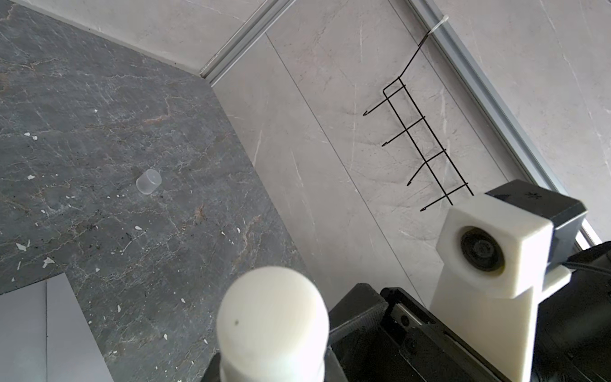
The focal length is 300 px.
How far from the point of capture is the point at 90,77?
16.94 inches

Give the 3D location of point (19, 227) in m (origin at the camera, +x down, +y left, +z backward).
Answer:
(0.032, 0.271, -0.258)

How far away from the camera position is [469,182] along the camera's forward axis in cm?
64.7

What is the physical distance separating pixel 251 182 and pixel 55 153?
0.404m

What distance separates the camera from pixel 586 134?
23.01 inches

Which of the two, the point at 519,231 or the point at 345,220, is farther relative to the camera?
the point at 345,220

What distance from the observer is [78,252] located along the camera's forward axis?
0.293 meters

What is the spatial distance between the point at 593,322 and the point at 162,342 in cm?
35.8

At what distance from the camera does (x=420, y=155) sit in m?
0.674

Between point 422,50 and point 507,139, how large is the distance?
0.229 m

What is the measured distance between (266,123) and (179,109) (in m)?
0.249

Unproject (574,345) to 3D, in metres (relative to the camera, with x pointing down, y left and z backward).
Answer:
(0.079, -0.144, -0.179)

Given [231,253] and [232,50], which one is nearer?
[231,253]

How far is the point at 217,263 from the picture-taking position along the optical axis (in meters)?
0.461

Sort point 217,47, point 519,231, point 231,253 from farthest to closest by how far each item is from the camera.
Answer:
point 217,47 > point 231,253 > point 519,231

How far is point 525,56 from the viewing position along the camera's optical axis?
60.4cm

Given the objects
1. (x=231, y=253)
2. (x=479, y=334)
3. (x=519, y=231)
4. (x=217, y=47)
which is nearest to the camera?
(x=519, y=231)

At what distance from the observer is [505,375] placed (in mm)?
144

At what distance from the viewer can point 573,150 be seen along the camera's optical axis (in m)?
0.592

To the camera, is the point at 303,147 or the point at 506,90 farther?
the point at 303,147

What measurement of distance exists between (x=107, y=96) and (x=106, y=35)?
0.164m

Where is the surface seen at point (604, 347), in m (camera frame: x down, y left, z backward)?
(0.076, -0.152, -0.172)

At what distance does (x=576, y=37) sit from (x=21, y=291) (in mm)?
850
